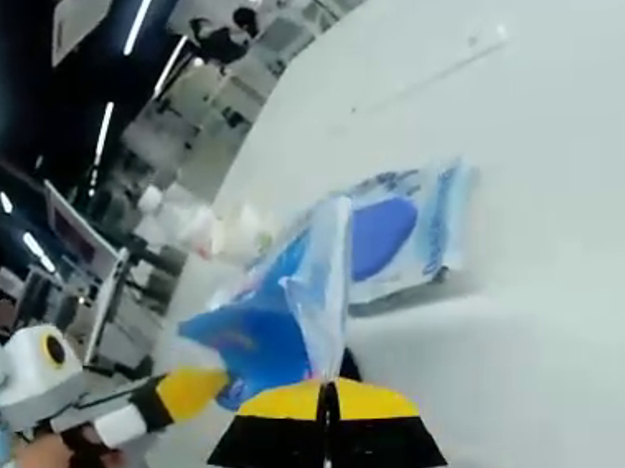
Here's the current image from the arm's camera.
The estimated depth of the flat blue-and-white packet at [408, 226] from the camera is 26.7 cm.
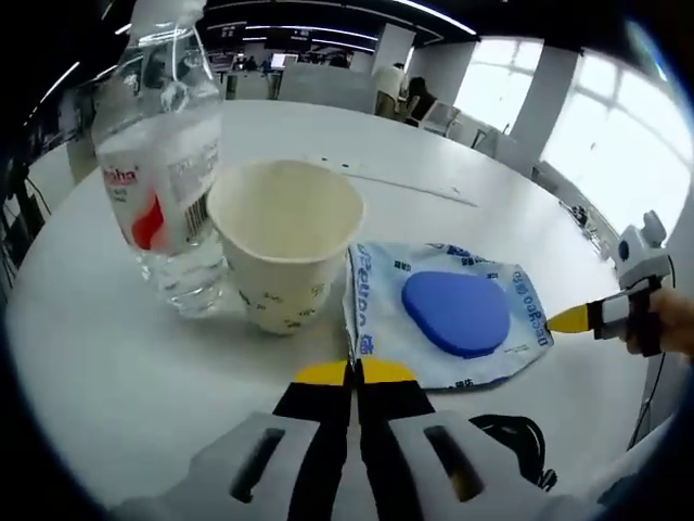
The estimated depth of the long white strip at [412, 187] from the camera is 32.1 cm.
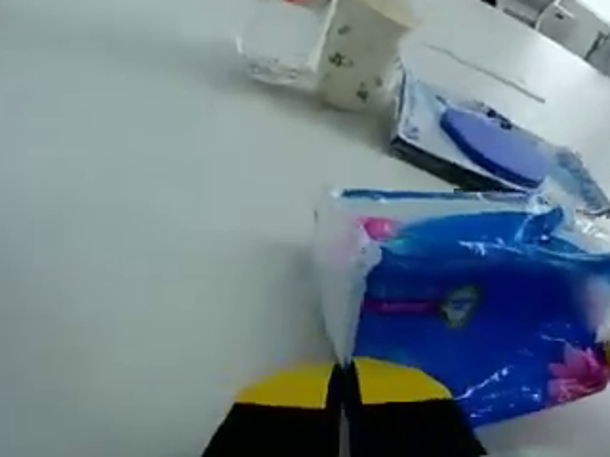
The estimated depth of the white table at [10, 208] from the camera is 15.5 cm.
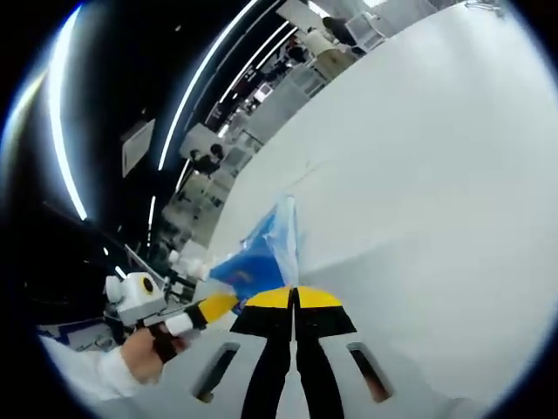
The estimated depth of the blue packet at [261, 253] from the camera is 14.6 cm.
